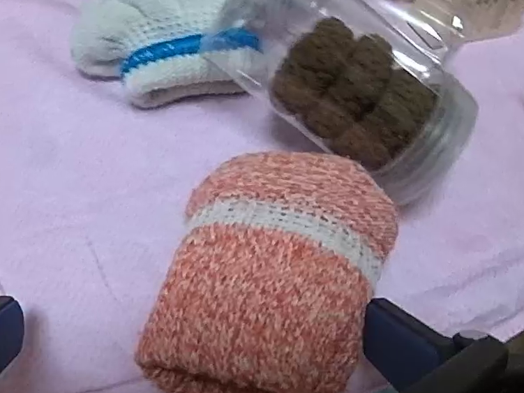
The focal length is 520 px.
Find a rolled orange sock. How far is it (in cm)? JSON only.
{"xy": [268, 290], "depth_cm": 13.4}
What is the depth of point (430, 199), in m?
0.195
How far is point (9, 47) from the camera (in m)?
0.232
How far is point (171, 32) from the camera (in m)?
0.203
